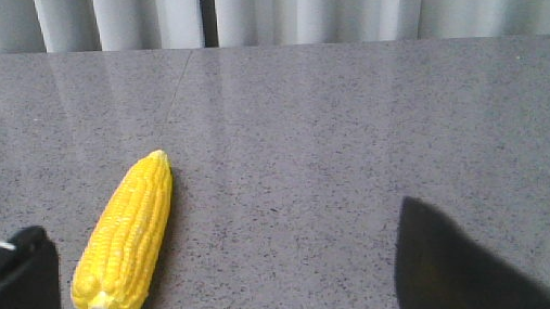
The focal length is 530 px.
[request] To put the corn dead centre, is aiming the camera a bit more to the right the correct fix?
(1) no
(2) yes
[reply] 1
[request] Which side of the image centre is crowded by the corn, left or right?
(1) right
(2) left
[reply] 2
